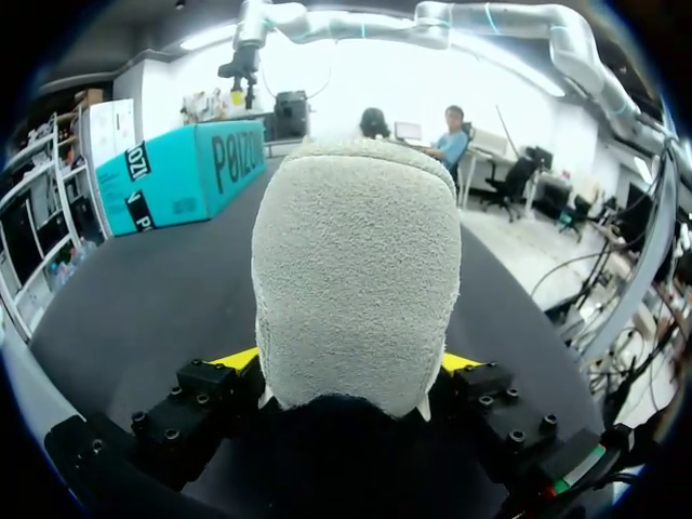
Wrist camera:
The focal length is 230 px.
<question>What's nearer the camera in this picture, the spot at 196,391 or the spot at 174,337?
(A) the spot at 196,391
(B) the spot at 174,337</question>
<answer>(A)</answer>
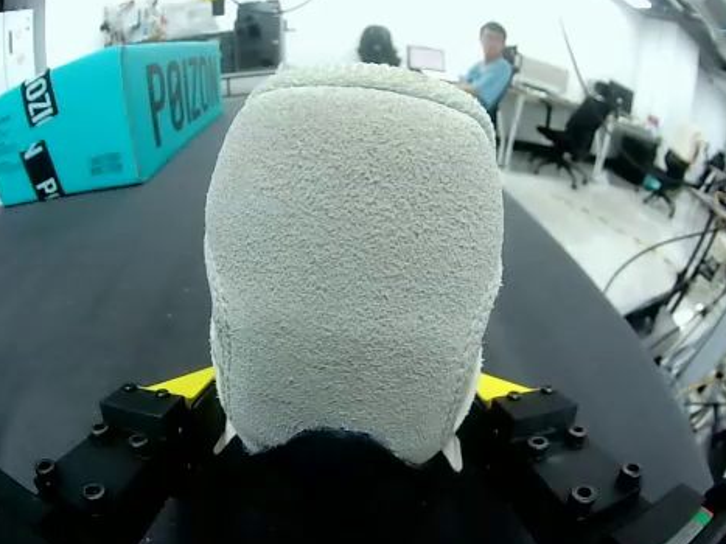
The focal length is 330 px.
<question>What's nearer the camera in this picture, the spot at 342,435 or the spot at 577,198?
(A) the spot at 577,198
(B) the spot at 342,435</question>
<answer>(B)</answer>
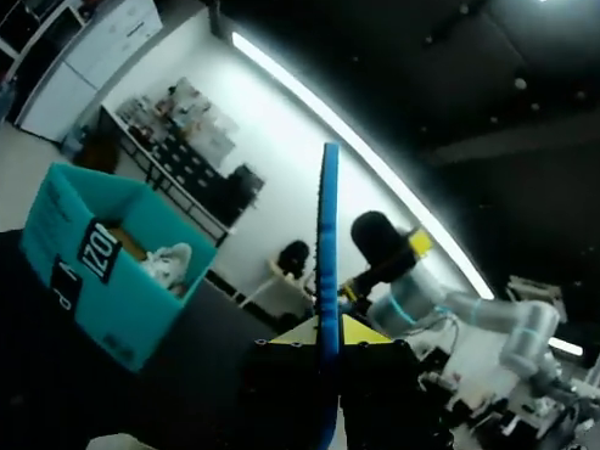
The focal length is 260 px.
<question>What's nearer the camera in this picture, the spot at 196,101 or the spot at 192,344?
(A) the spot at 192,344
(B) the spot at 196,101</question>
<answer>(A)</answer>
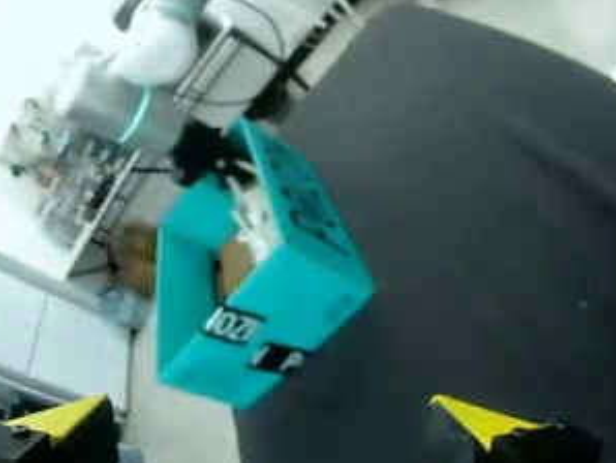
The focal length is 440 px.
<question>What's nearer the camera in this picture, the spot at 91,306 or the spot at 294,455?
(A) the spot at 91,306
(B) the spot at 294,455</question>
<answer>(B)</answer>
